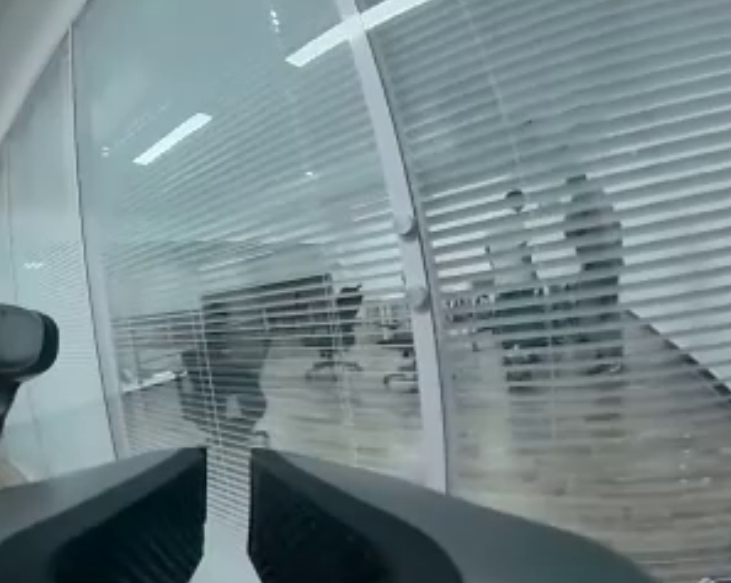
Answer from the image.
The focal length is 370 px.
Depth estimate for the post at [424, 335], please. (in m) Round it. Reply in plain English.

The post at [424, 335] has a depth from the camera of 0.52 m.

Estimate, in the real 3D scene, the distance from the spot at [350, 510] to the post at [424, 335]. (in m) Round it. Reply in plain English.

A straight line from the spot at [350, 510] to the post at [424, 335] would be 0.45 m long.

Is the spot at [173, 202] in excess of 1 m from the lens? Yes or no?

no

Is the spot at [247, 348] out past 0.27 m from the camera? Yes or no?

yes

Where along the depth axis is the spot at [545, 107], counting from the camera? (in m) Round it. Reply in plain English.

The estimated depth of the spot at [545, 107] from the camera is 0.44 m.

depth check: the spot at [537, 52] beyond the spot at [350, 510]? Yes or no?

yes

